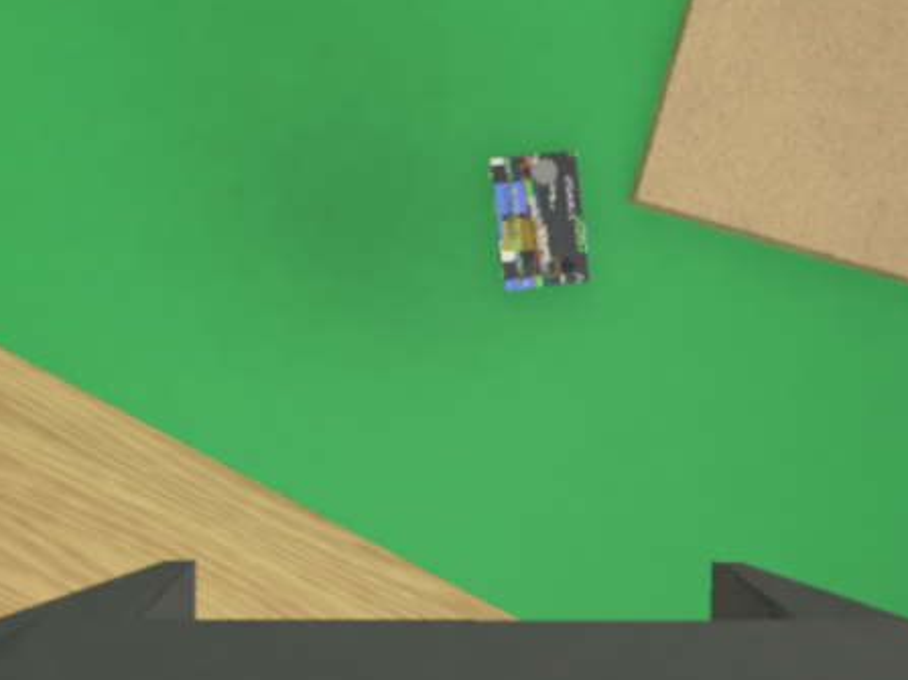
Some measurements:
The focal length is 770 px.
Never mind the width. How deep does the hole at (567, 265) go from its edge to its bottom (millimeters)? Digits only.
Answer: 10
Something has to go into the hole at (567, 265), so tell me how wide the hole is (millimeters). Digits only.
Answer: 9
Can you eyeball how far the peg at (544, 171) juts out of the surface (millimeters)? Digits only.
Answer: 17
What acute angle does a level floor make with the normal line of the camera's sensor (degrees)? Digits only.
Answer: 86
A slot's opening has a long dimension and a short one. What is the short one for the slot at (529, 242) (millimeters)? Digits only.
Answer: 9
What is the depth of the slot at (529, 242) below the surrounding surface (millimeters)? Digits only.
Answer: 10
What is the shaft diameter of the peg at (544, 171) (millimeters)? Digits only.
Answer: 15
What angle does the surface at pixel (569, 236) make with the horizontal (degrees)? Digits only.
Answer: 0
